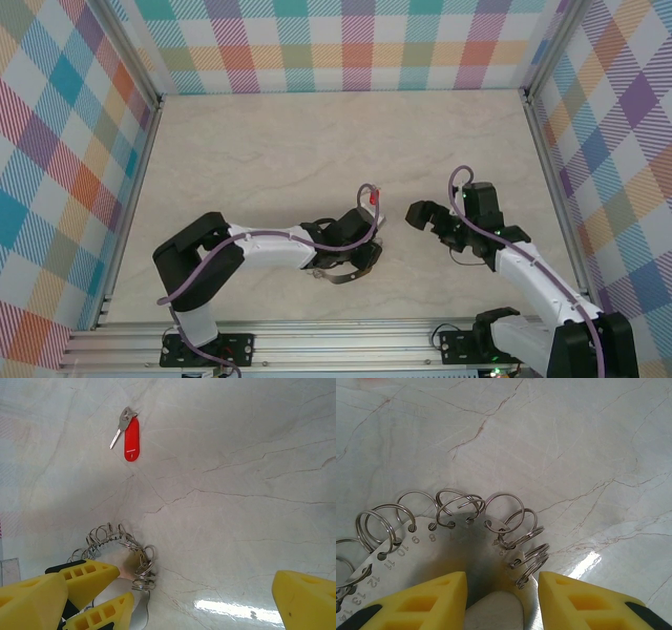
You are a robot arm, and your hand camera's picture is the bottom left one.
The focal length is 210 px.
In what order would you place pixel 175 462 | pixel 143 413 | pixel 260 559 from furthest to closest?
pixel 143 413, pixel 175 462, pixel 260 559

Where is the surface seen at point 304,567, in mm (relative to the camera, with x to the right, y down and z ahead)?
(89, 40, 131)

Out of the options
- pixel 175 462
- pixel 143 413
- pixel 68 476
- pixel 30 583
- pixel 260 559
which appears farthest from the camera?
pixel 68 476

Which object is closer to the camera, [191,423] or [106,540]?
[191,423]

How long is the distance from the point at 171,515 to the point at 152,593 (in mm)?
89

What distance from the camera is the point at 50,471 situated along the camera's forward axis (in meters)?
0.375

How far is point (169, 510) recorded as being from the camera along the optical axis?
200mm

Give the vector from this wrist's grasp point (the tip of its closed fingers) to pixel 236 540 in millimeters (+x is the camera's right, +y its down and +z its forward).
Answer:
(53, -8, 66)

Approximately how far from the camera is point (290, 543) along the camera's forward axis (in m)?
0.135

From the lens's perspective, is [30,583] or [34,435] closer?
[30,583]

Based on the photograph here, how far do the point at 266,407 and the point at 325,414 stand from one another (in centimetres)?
3.5

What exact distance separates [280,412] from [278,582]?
110 mm

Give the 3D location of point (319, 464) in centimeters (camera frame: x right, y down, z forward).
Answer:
(9.4, -2.4, 12.4)

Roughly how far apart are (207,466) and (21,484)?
49.7 centimetres

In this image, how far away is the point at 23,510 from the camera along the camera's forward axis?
48.5cm

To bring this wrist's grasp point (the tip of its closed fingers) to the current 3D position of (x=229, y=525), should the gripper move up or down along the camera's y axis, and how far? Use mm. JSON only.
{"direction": "up", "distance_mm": 19}

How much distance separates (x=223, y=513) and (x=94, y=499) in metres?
0.189

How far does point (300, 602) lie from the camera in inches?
2.95

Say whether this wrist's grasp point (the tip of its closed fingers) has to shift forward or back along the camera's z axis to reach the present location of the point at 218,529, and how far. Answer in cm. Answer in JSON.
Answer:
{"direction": "forward", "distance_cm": 7.5}

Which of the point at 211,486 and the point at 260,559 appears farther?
the point at 211,486

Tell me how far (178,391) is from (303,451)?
4.70 inches

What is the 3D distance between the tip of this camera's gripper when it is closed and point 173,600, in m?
0.123

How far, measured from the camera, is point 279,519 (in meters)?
0.139

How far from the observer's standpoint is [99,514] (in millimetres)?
277

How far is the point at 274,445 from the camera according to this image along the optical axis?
139mm

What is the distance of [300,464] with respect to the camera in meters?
0.130

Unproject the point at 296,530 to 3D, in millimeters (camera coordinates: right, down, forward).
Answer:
(85, 16, 133)
